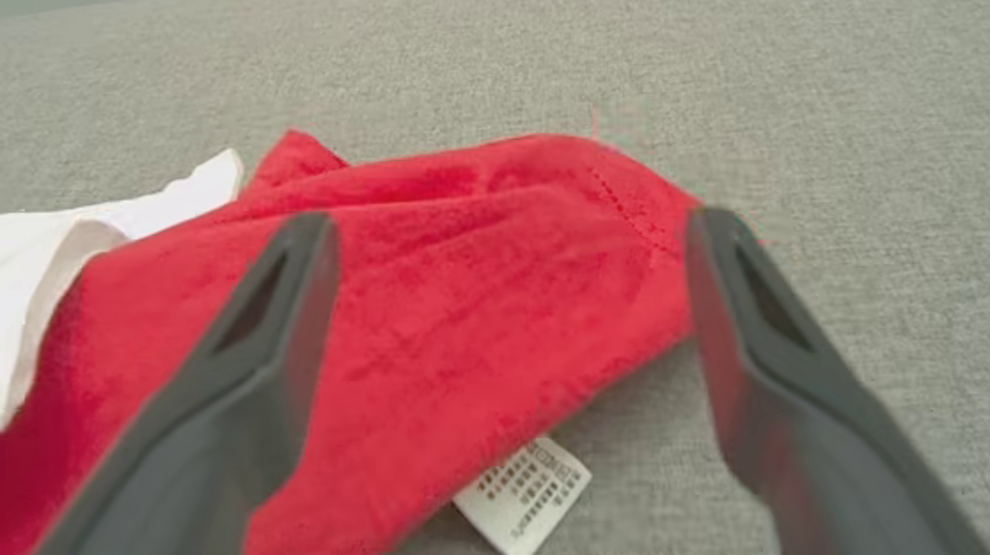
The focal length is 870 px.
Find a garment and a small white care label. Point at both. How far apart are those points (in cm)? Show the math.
Garment: pixel (467, 307), depth ≈ 19.3 cm
Small white care label: pixel (522, 493), depth ≈ 18.9 cm
Offset in the image plane ≈ 4.2 cm
Depth offset = 19.3 - 18.9 = 0.4 cm
Distance = √(offset in the image plane² + depth offset²) = √(4.2² + 0.4²) = 4.2 cm
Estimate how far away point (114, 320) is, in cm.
19.7
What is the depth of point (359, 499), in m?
0.167
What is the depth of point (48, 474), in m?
0.181
